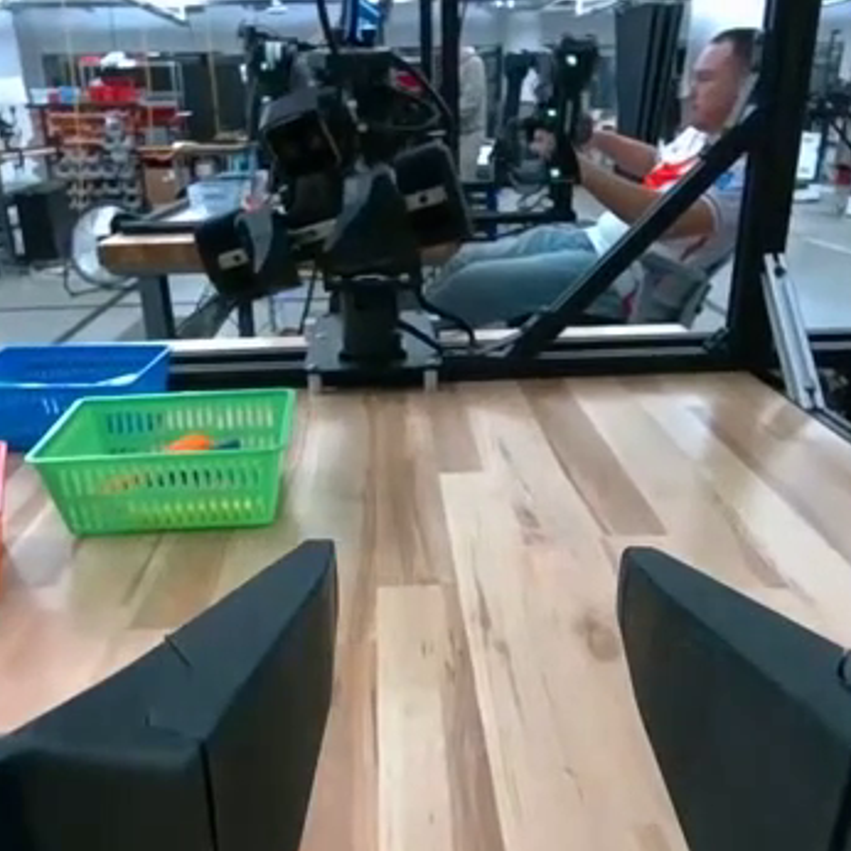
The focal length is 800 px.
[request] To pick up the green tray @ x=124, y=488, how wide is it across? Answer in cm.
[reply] Approximately 14.0 centimeters.
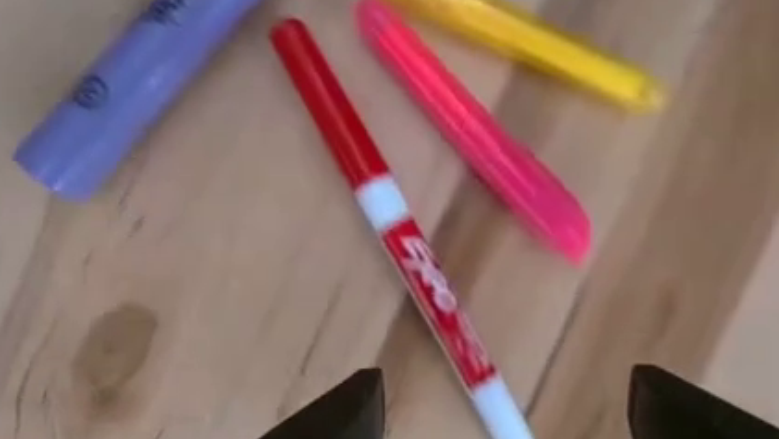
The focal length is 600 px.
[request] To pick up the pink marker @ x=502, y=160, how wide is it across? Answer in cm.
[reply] Approximately 1.2 centimeters.
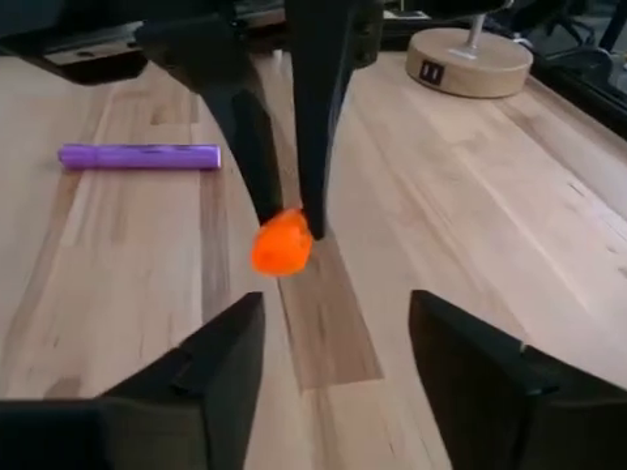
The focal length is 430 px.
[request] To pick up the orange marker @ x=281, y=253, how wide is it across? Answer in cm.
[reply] Approximately 1.5 centimeters.
